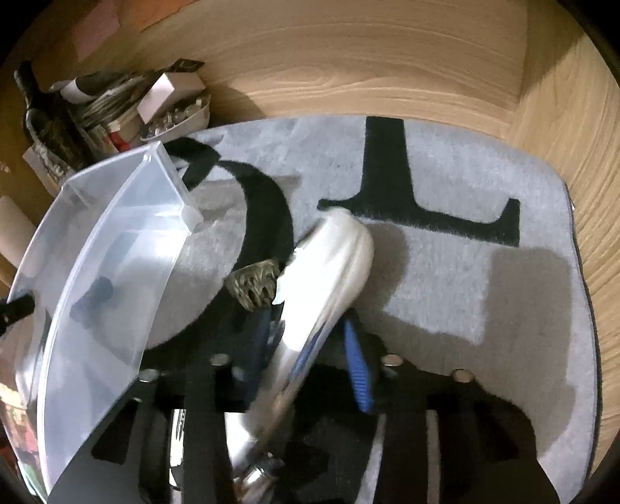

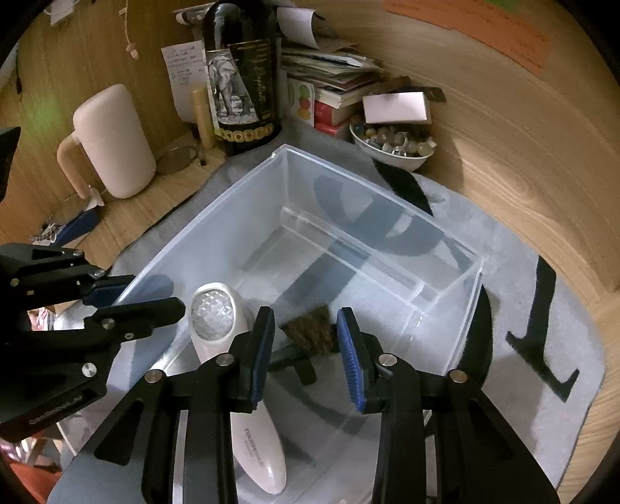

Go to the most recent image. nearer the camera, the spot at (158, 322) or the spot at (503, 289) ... The spot at (158, 322)
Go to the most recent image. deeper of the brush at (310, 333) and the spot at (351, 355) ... The brush at (310, 333)
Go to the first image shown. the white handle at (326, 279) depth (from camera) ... 10.8cm
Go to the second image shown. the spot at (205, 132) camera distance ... 28.9cm
